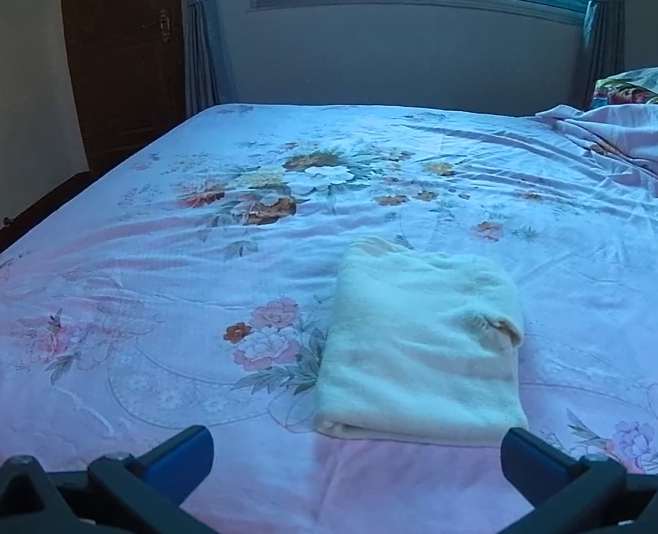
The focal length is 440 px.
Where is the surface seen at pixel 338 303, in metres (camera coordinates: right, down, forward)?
(0.009, 0.038, 0.458)

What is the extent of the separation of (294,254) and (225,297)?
12.2 cm

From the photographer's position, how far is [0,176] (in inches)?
78.44

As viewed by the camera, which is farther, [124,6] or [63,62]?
[63,62]

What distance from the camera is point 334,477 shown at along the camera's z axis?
32.1 cm

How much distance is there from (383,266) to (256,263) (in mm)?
180

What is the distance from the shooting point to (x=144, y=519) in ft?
0.212

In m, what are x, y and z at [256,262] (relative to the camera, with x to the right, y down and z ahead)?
(-0.100, -0.007, 0.605)

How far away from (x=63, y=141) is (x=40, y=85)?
1.371 ft

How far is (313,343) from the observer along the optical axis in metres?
0.455

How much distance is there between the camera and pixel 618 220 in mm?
682

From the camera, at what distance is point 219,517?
0.961ft

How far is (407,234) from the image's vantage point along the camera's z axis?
644mm

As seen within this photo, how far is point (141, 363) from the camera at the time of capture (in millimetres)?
445

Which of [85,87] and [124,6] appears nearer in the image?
[124,6]

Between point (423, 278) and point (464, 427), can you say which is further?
point (423, 278)

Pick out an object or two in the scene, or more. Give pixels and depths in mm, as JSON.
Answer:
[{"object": "bed", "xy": [103, 291], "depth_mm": 574}, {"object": "cloth", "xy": [421, 348], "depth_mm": 401}]

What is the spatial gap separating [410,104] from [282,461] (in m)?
1.984
